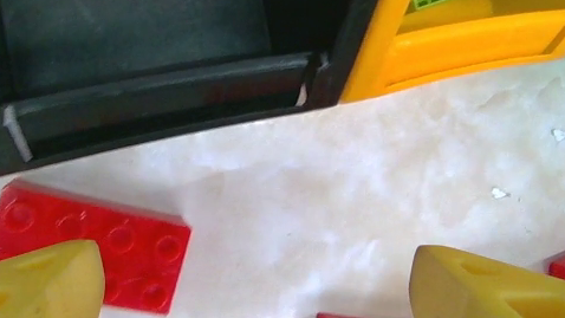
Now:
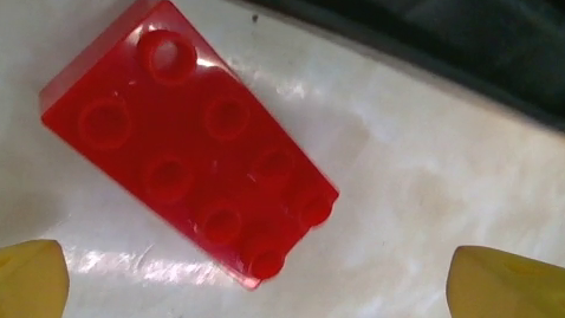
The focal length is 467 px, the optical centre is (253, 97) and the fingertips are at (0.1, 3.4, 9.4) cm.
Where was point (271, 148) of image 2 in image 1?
[110, 230]
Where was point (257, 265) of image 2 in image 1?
[155, 300]
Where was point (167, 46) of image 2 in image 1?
[17, 210]
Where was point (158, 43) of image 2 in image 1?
[9, 212]
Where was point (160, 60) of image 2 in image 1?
[17, 219]
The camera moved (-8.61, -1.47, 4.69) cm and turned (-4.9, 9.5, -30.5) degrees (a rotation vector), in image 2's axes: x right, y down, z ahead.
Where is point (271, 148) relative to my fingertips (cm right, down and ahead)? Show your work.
In image 1: (110, 230)
Lens distortion: small
With the camera's turn undone = (110, 230) rotated by (4.9, -9.5, 30.5) degrees = (-16, 81)
Shift in x = -16 - 271 = -287 px
Pixels from centre = -16 - 253 = -269 px
Depth = (focal length * move right - pixels from centre * move ahead) / shift = (467 * (-8.61) - (-269) * 4.69) / (-287) = (-4020.87 - (-1261.61)) / (-287) = -2759.26 / (-287) = 9.6 cm
Right of the camera = (x - centre x) * depth / focal length = (271 - 253) * 9.6 / 467 = 0.4 cm
Down from the camera = (y - centre y) * depth / focal length = (148 - 97) * 9.6 / 467 = 1.0 cm
Offset = (right, down, depth) - fingertips = (0.4, 1.0, 9.6) - (0.1, 3.4, 9.4) = (0.3, -2.4, 0.2) cm
Between the fingers? no
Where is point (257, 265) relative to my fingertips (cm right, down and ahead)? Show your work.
In image 1: (155, 300)
Lens distortion: small
With the camera's turn undone = (155, 300) rotated by (4.9, -9.5, 30.5) degrees = (-7, 167)
Shift in x = -7 - 257 = -264 px
Pixels from centre = -7 - 253 = -260 px
Depth = (focal length * move right - pixels from centre * move ahead) / shift = (467 * (-8.61) - (-260) * 4.69) / (-264) = (-4020.87 - (-1219.4)) / (-264) = -2801.47 / (-264) = 10.6 cm
Right of the camera = (x - centre x) * depth / focal length = (257 - 253) * 10.6 / 467 = 0.1 cm
Down from the camera = (y - centre y) * depth / focal length = (265 - 97) * 10.6 / 467 = 3.8 cm
Offset = (right, down, depth) - fingertips = (0.1, 3.8, 10.6) - (0.1, 3.4, 9.4) = (0.0, 0.4, 1.2) cm
Between the fingers? maybe
